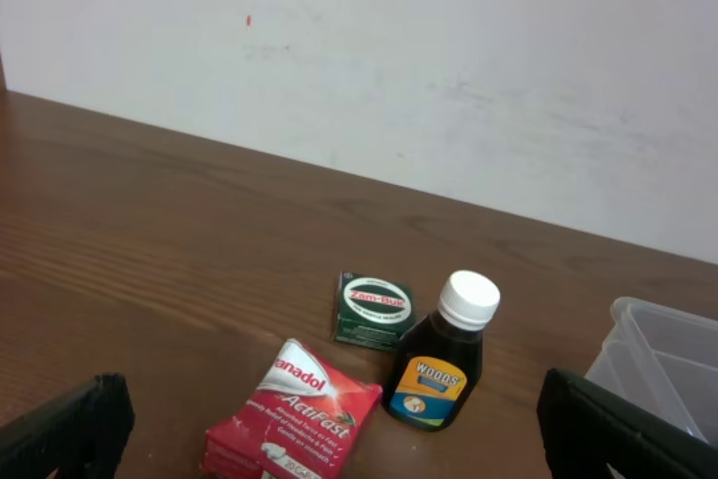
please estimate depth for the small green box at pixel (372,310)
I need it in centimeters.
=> 33.7 cm.
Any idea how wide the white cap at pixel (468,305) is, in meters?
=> The white cap at pixel (468,305): about 0.028 m.
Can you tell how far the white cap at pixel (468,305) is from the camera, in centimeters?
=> 23.0 cm, roughly.
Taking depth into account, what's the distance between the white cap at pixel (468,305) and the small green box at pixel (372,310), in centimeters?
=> Roughly 11.6 cm in a straight line.
